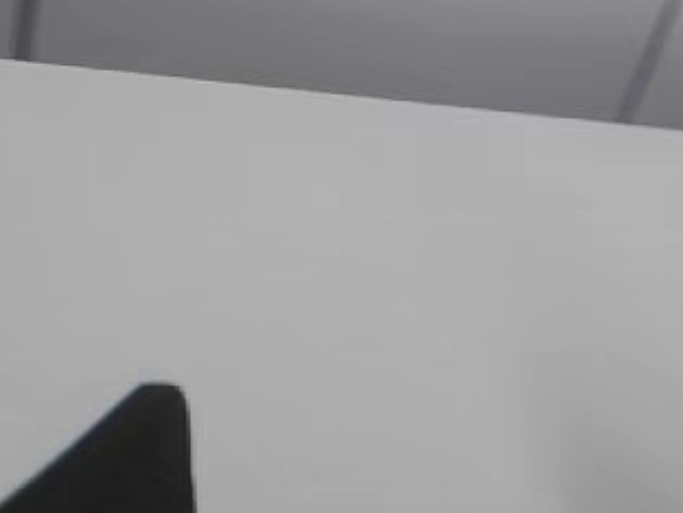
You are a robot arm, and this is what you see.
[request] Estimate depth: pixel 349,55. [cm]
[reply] Depth: 63.0 cm.
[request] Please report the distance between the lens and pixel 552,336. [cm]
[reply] 43.5 cm or so.
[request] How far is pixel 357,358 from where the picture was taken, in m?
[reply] It's about 0.393 m away.
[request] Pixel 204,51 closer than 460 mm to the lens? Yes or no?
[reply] No
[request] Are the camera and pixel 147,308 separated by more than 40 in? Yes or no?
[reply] No
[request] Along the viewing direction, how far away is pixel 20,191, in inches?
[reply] It's 16.6 in away.
